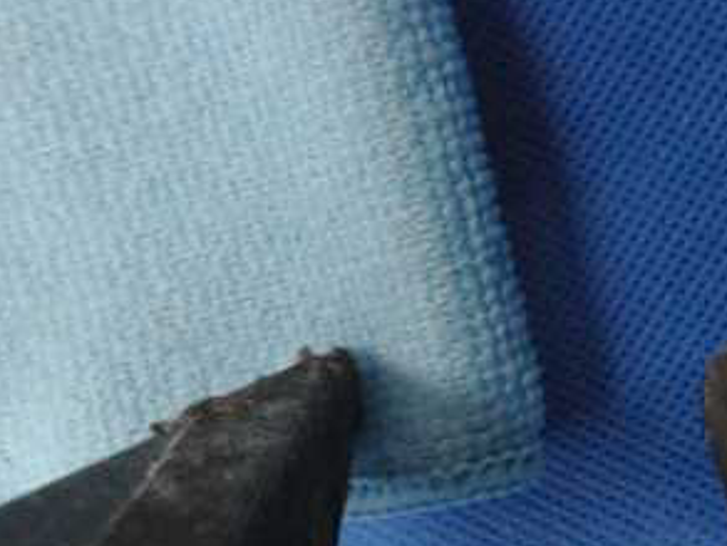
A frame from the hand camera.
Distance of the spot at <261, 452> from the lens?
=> 0.114 m.
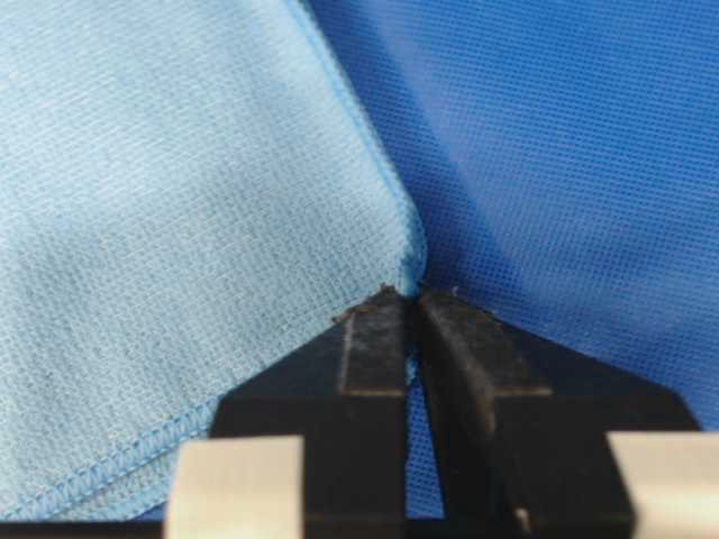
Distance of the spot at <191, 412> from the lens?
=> 0.084 m.
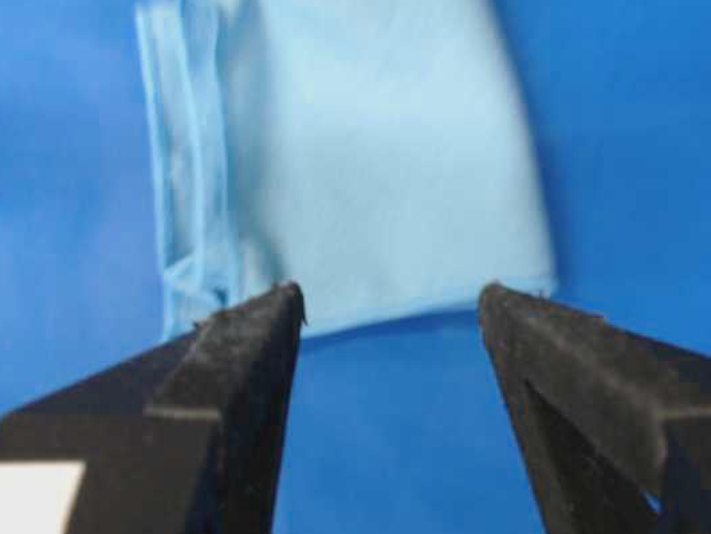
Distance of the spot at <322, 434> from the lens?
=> 0.328 m.
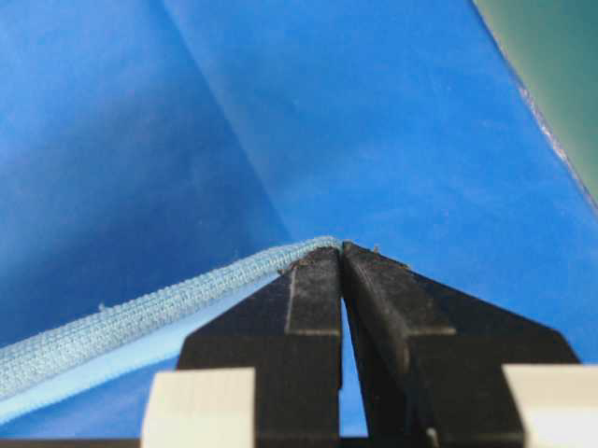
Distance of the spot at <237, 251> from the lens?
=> 0.332 m.
